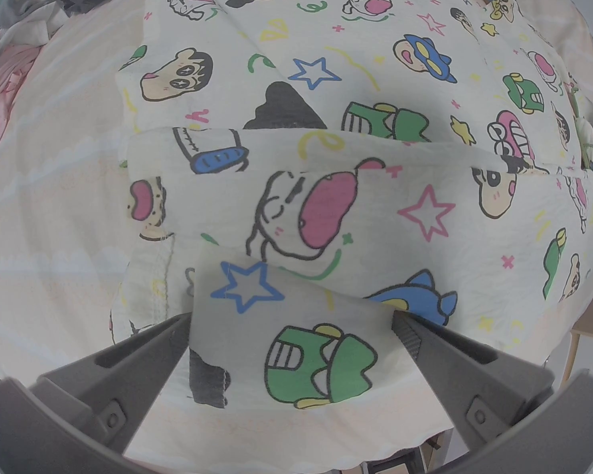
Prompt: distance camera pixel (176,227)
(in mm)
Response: 82 mm

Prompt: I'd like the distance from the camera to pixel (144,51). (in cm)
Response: 8.8 cm

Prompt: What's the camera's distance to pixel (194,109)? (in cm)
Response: 8.6 cm

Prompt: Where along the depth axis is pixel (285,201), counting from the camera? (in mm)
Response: 77 mm

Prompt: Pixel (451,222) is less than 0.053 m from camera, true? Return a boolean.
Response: false

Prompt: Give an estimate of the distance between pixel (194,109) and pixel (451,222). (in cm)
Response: 13.0 cm

